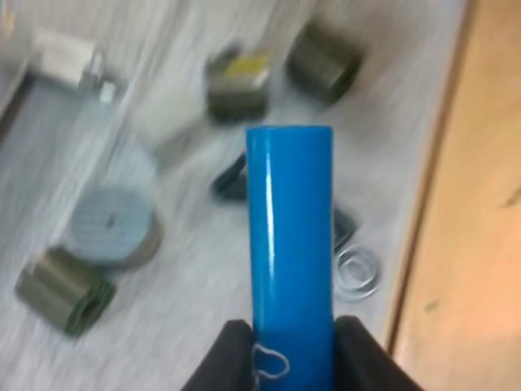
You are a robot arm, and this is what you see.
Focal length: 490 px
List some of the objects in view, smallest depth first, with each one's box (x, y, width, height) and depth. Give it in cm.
1. dark green roll: [15, 249, 101, 87]; 27.5 cm
2. gray round disc: [70, 187, 90, 79]; 29.4 cm
3. metal ring: [335, 246, 44, 55]; 30.0 cm
4. white block: [132, 89, 80, 82]; 30.4 cm
5. dark green roll: [287, 20, 77, 83]; 31.8 cm
6. white block: [32, 29, 64, 59]; 33.8 cm

